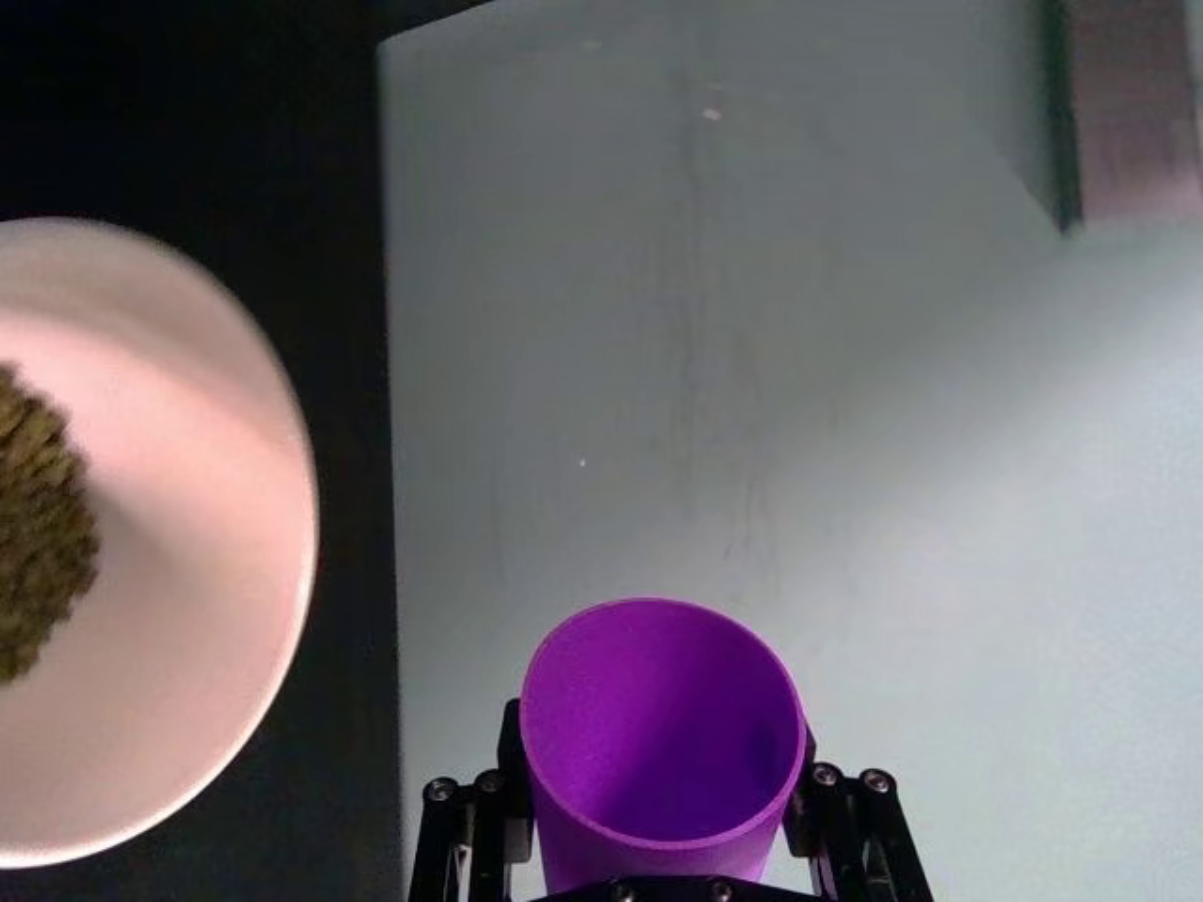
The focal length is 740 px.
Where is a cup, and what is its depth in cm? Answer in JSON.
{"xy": [660, 733], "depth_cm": 16.4}
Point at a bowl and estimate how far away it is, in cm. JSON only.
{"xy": [207, 566], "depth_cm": 22.2}
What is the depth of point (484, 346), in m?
0.740
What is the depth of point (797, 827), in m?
0.135
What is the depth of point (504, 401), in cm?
73.4
